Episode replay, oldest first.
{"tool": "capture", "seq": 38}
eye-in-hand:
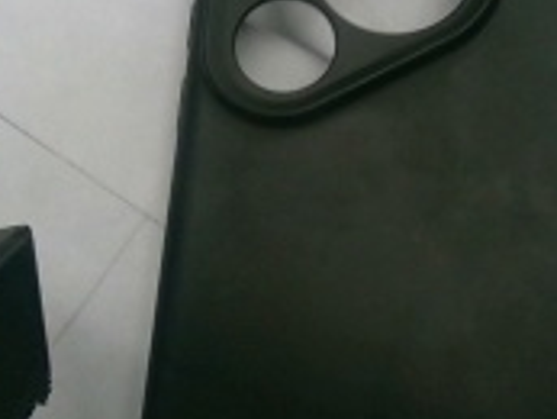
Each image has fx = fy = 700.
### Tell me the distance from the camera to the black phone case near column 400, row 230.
About 5 inches.

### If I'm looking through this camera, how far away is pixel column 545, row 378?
About 4 inches.

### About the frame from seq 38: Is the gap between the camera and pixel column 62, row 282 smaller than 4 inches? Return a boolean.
False

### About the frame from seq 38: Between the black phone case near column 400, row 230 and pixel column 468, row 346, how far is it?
About 1 inch.

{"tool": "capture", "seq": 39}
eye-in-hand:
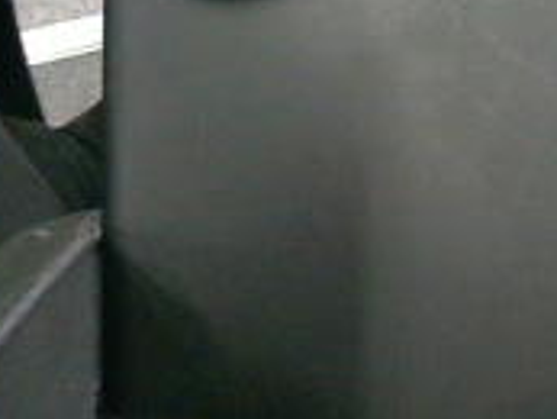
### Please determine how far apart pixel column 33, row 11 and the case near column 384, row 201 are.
About 58 inches.

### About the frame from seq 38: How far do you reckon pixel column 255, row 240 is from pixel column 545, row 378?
About 2 inches.

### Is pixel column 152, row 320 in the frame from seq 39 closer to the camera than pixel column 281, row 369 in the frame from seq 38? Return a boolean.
True

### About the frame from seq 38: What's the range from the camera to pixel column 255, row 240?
About 5 inches.

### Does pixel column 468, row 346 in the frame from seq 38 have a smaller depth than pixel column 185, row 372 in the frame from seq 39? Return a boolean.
False

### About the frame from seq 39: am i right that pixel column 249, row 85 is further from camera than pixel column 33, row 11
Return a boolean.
False

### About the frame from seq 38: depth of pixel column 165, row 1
About 6 inches.

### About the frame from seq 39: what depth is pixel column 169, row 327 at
About 3 inches.

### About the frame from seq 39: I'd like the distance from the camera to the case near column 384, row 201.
About 3 inches.

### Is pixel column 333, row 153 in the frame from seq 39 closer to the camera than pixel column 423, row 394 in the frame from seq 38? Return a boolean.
True

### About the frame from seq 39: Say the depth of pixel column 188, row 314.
About 3 inches.

